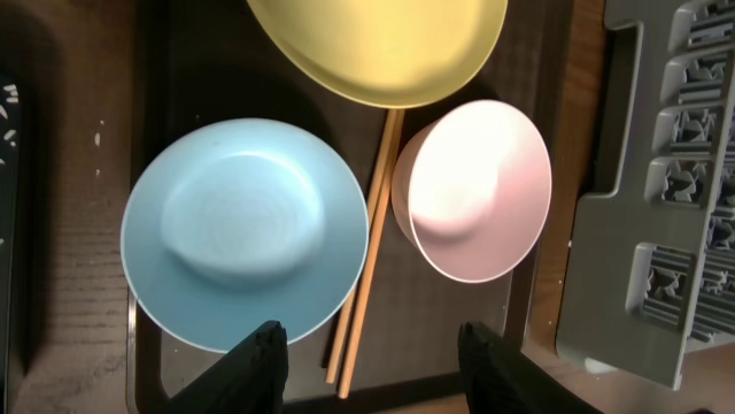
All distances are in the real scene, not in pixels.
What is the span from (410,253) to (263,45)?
17.3cm

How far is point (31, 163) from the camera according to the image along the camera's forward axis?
18.4 centimetres

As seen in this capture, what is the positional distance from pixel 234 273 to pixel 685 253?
32.4 centimetres

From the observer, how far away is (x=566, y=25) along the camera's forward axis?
31.7 centimetres

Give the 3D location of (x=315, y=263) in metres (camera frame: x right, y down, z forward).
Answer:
(-0.036, 0.036, 0.241)

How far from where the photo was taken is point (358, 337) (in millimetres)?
267

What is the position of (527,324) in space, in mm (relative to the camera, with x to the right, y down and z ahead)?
(138, 103, 327)

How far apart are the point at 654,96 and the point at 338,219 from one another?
10.88 inches

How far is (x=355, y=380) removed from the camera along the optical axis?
27.8 cm

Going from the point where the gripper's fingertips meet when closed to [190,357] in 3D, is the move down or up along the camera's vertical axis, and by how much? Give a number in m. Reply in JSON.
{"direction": "down", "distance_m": 0.057}

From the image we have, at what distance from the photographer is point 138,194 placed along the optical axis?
0.17 m

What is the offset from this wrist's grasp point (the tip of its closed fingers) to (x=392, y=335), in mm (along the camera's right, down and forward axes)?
(17, 64, 191)

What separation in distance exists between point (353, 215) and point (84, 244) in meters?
0.15

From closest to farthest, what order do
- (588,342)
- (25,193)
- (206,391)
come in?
(206,391) → (25,193) → (588,342)

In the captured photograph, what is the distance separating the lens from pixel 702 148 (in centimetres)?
27.2

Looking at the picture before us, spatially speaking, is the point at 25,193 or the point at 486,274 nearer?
the point at 25,193

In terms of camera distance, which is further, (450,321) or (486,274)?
(450,321)

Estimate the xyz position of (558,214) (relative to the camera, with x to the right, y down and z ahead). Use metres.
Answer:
(0.175, 0.006, 0.346)

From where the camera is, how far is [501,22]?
25.0cm

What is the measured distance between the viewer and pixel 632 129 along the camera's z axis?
313 mm

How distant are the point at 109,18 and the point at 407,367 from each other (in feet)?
0.97

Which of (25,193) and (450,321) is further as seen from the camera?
(450,321)

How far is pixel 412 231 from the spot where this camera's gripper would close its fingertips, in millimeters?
135

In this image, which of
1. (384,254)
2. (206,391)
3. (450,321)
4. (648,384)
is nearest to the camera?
(206,391)

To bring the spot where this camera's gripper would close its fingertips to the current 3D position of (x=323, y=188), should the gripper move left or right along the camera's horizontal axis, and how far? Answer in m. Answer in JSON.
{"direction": "left", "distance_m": 0.028}

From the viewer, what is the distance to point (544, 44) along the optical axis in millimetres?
310

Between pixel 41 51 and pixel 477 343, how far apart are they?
9.22 inches
